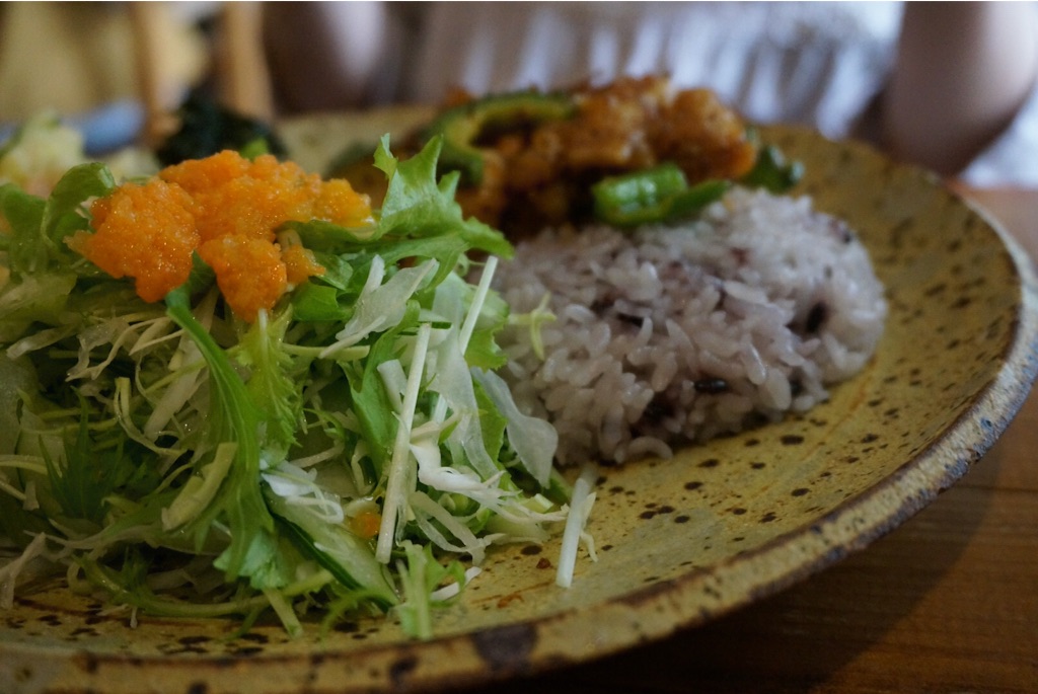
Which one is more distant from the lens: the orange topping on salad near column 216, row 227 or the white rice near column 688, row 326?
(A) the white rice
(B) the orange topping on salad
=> A
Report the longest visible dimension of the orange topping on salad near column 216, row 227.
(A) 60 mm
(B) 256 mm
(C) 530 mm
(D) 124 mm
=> A
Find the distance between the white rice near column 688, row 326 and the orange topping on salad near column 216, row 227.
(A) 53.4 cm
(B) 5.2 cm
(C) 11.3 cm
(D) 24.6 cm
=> C
